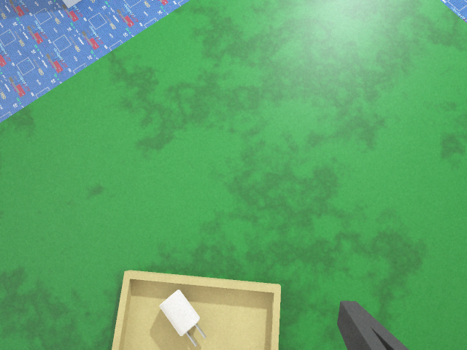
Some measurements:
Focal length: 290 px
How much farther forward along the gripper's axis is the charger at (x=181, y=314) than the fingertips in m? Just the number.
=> 0.192
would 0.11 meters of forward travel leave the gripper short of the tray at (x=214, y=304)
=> yes
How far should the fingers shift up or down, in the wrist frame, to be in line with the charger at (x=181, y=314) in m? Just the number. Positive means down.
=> 0.170
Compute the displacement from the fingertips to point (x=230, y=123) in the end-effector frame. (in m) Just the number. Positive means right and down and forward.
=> [0.022, -0.023, 0.327]
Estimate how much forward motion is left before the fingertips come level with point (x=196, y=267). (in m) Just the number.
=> 0.238
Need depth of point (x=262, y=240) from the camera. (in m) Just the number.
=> 0.356
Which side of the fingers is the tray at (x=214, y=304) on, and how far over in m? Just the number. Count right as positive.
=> 0.003
